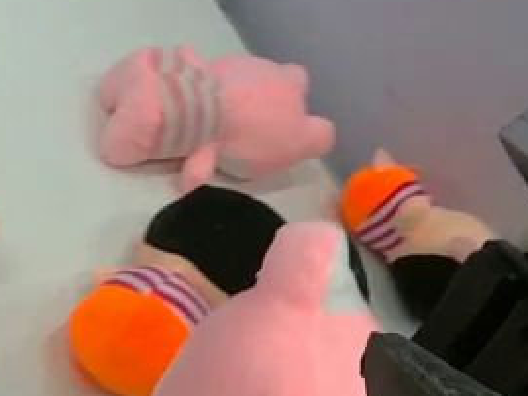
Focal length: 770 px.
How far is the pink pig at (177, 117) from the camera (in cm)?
65.7
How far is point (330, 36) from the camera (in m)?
0.785
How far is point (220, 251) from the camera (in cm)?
49.6
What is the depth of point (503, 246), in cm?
29.0
